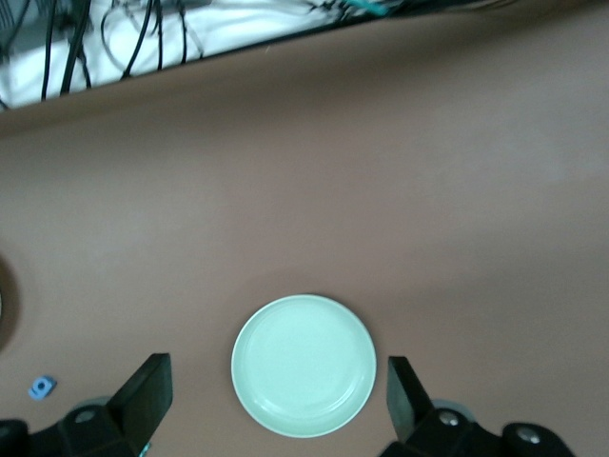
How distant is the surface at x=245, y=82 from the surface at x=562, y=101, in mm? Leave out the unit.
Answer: 455
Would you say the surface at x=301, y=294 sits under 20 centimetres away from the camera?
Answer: No
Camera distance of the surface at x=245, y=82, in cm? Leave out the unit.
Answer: 52
